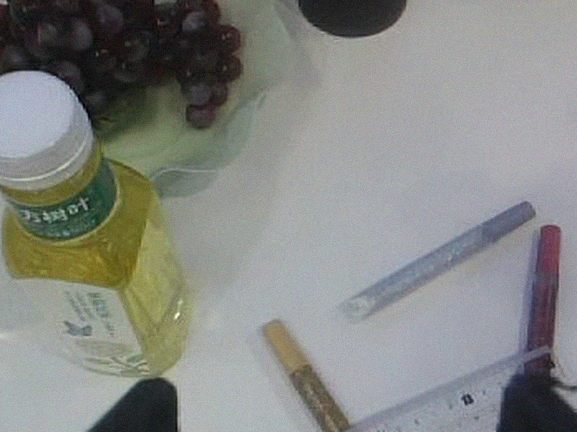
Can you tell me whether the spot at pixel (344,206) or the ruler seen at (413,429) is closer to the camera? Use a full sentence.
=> Of the spot at pixel (344,206) and the ruler seen at (413,429), the one in front from the camera's view is the ruler seen at (413,429).
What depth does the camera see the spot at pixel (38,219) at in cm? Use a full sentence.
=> From where the picture was taken, the spot at pixel (38,219) is about 31.5 centimeters away.
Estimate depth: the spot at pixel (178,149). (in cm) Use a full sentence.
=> Seen from the camera, the spot at pixel (178,149) lies at a depth of 52.0 centimeters.
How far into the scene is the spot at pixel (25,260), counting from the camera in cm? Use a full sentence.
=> The spot at pixel (25,260) lies at roughly 34.2 centimeters from the camera.
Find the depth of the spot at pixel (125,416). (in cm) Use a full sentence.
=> In camera coordinates, the spot at pixel (125,416) has a depth of 10.4 centimeters.
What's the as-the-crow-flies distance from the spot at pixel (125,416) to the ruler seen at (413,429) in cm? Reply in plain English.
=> Straight-line distance, the spot at pixel (125,416) to the ruler seen at (413,429): 35.1 centimeters.
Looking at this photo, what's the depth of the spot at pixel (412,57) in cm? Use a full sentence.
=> The range from the camera to the spot at pixel (412,57) is 55.5 centimeters.
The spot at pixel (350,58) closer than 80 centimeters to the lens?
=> Yep
